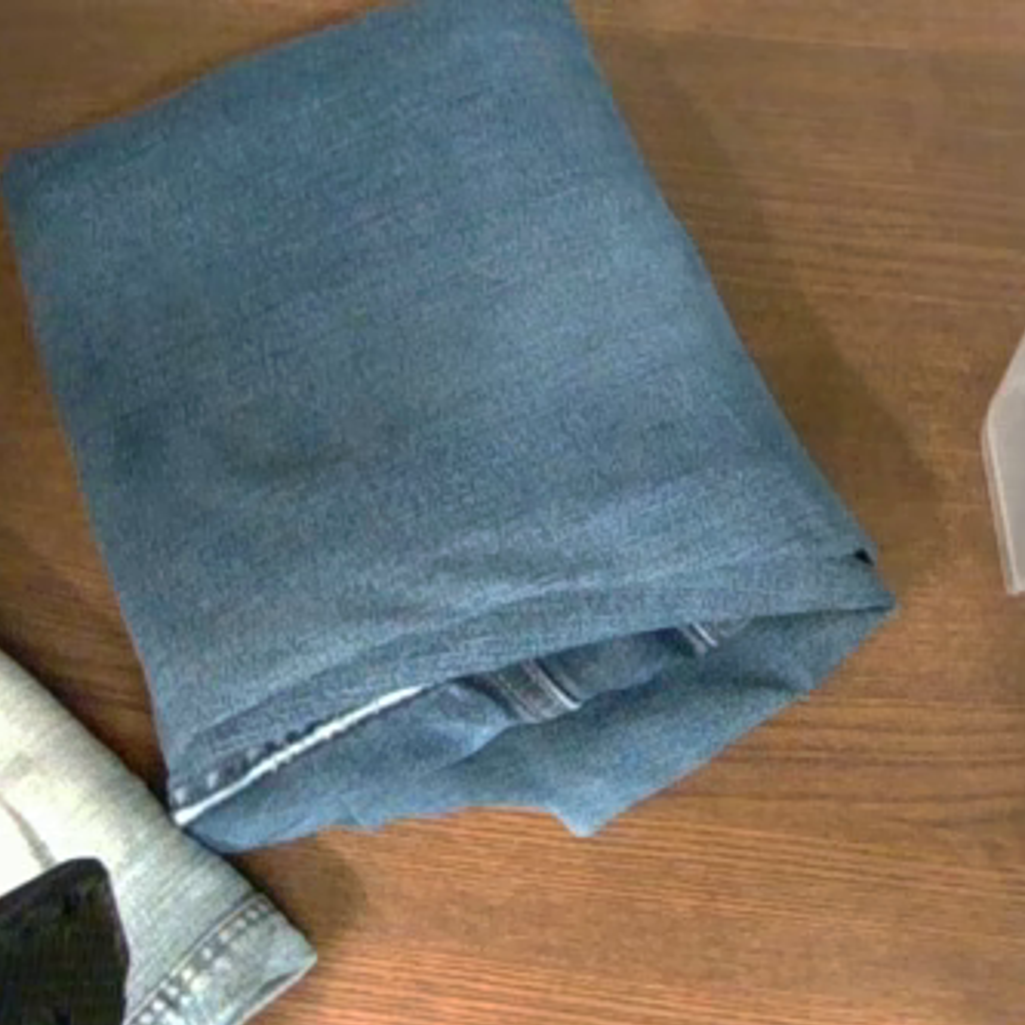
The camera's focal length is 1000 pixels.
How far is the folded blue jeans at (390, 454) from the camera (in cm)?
27.5
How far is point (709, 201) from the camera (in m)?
0.352
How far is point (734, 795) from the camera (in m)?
0.293
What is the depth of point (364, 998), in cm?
28.2
